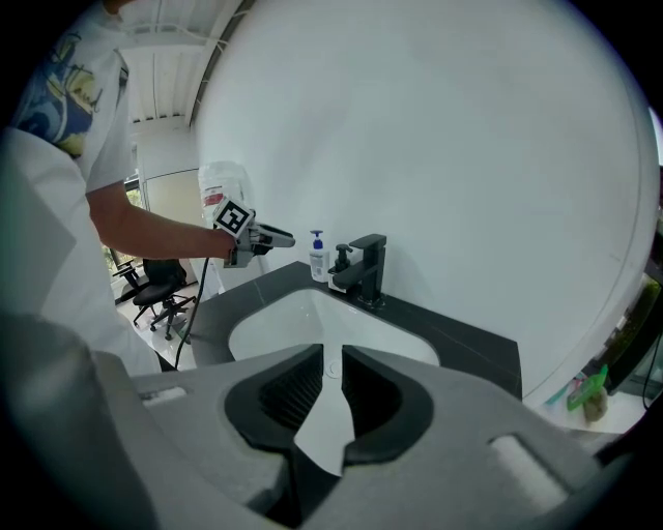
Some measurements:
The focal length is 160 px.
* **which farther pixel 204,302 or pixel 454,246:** pixel 204,302
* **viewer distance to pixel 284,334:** 41.6 cm
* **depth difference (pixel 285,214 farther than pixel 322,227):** 11.1 cm
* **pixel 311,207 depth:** 52.1 cm
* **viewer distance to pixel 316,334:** 46.7 cm
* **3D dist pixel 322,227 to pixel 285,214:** 21.6 cm
